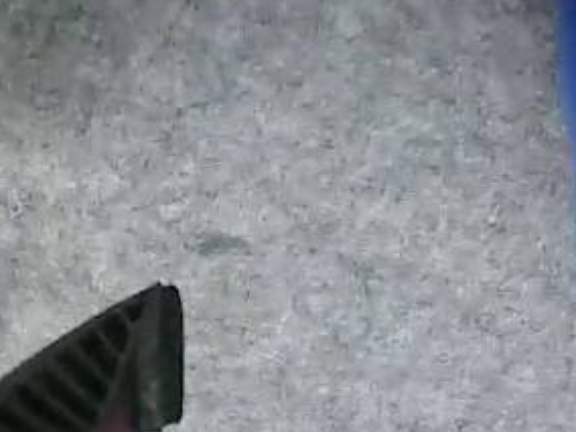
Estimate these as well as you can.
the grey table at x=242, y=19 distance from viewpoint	7.8 inches
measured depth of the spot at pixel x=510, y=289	9.3 inches
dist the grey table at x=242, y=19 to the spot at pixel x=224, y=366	3.8 inches
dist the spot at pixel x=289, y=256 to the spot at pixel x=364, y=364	1.5 inches
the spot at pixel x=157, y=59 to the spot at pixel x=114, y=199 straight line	1.5 inches
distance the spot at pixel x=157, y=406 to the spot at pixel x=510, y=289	5.4 inches
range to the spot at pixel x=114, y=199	8.7 inches
